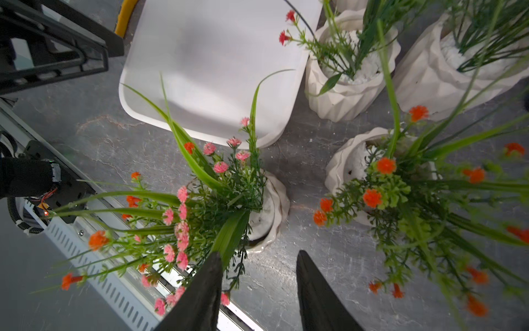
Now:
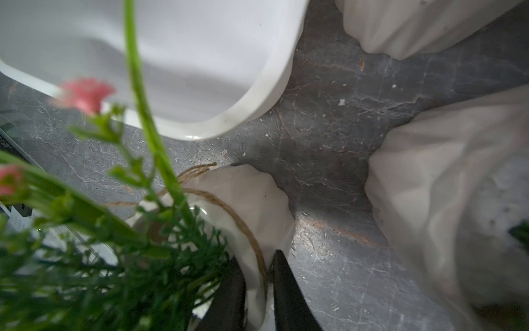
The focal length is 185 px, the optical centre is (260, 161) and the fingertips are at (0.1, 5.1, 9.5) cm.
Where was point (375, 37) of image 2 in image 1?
[322, 111]
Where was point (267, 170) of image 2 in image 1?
[272, 176]
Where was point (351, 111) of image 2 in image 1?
[315, 145]
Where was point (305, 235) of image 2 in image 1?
[295, 214]
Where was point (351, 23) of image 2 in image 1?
[312, 105]
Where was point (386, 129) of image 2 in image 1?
[332, 153]
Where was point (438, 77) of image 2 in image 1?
[352, 130]
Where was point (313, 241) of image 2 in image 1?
[299, 217]
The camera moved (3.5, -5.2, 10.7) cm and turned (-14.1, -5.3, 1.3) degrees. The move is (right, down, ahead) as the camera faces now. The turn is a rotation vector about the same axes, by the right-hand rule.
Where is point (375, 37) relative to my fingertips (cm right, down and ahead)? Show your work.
Match in image 1: (322, 111)
Lens distortion: small
Without the rotation = (322, 111) rotated by (14.1, 5.3, -1.3) degrees = (348, 52)
Shift in x = 348 − 375 = -27 px
Pixels from centre = 348 − 260 = 88 px
Depth = (focal length × move right − pixels from centre × move ahead) / shift = (185 × 3.5 − 88 × 10.7) / (-27) = (647.5 − 941.6) / (-27) = -294.1 / (-27) = 10.9 cm
Right of the camera ≈ 6.8 cm
Down from the camera ≈ -6.8 cm
Offset = (right, down, depth) − fingertips = (6.8, -6.8, 10.9) − (0.1, 5.1, 9.5) = (6.7, -11.9, 1.4) cm
If I closed now, would that point be between the fingertips? no
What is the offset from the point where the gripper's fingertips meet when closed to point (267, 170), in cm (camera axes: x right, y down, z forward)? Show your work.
Match in image 1: (272, 176)
Lens distortion: small
Without the rotation = (272, 176) rotated by (14.1, 5.3, -1.3) degrees = (289, 130)
Shift in y = 130 − 170 = -40 px
Pixels from centre = 130 − 161 = -31 px
Depth = (focal length × move down − pixels from centre × move ahead) / shift = (185 × (-5.2) − (-31) × 10.7) / (-40) = (-962 − (-331.7)) / (-40) = -630.3 / (-40) = 15.8 cm
Right of the camera = (x − centre x) × depth / focal length = (267 − 260) × 15.8 / 185 = 0.6 cm
Down from the camera = (y − centre y) × depth / focal length = (170 − 161) × 15.8 / 185 = 0.8 cm
Offset = (right, down, depth) − fingertips = (0.6, 0.8, 15.8) − (0.1, 5.1, 9.5) = (0.5, -4.3, 6.3) cm
If I closed now, would that point be between the fingertips? no
